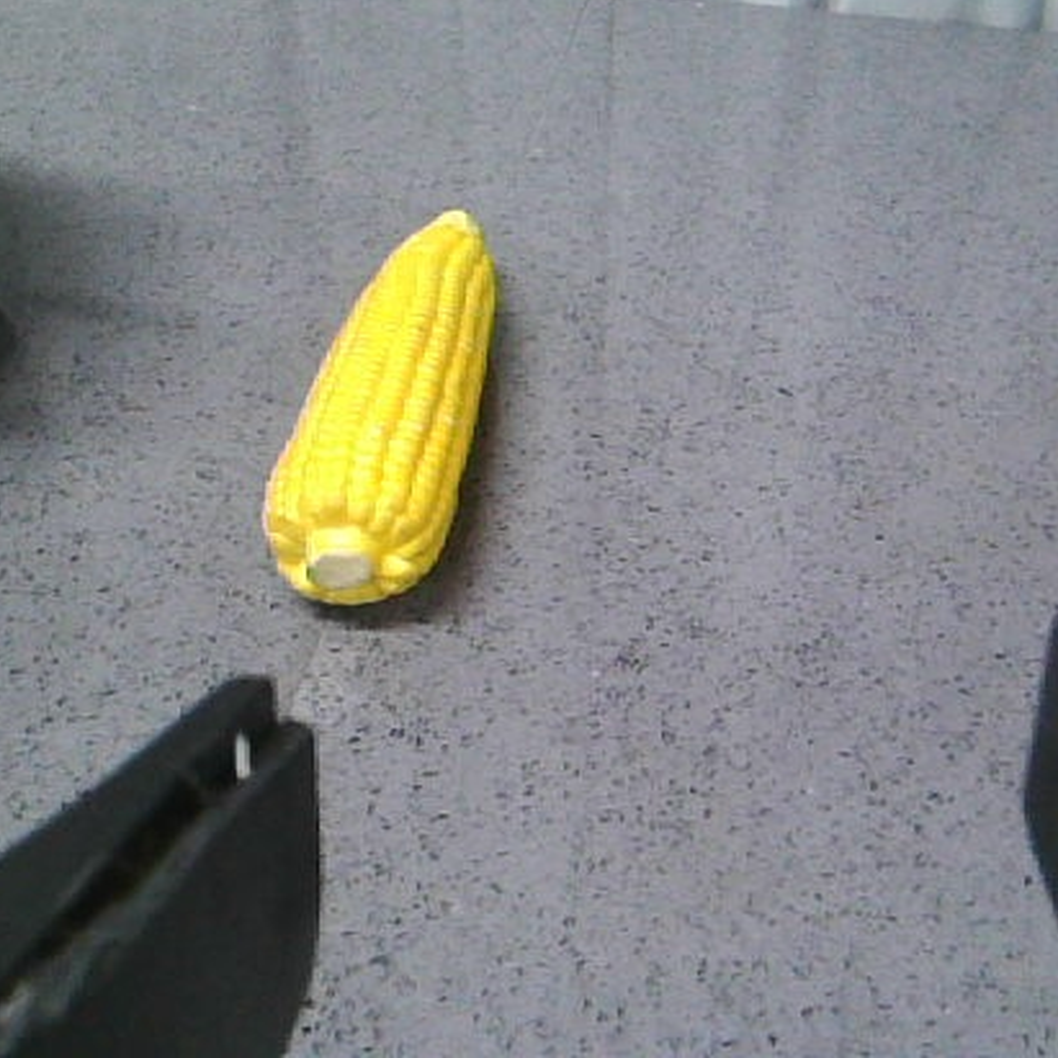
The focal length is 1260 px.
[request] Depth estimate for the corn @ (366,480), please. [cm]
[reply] About 32.8cm
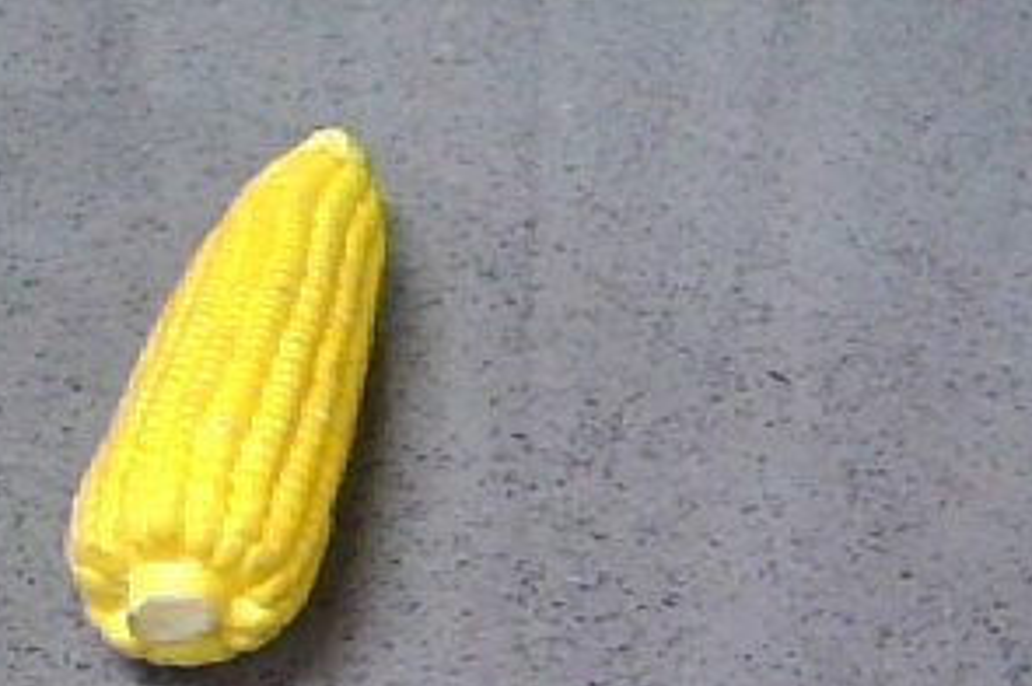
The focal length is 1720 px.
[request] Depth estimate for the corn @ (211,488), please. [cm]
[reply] About 32.8cm
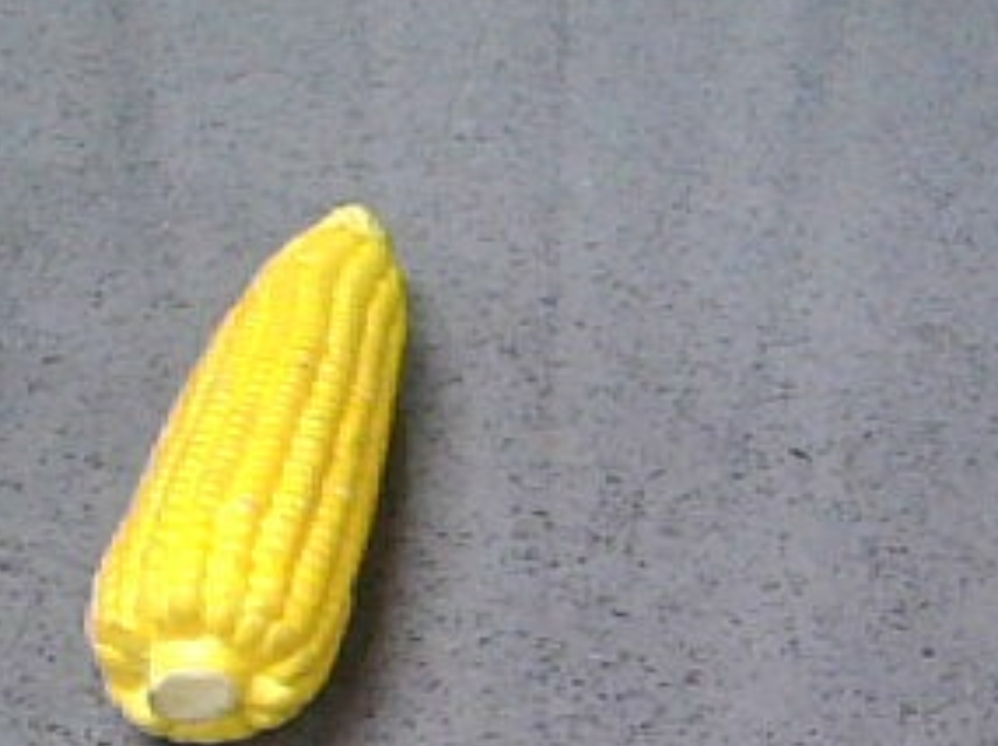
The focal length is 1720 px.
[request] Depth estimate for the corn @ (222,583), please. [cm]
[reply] About 32.6cm
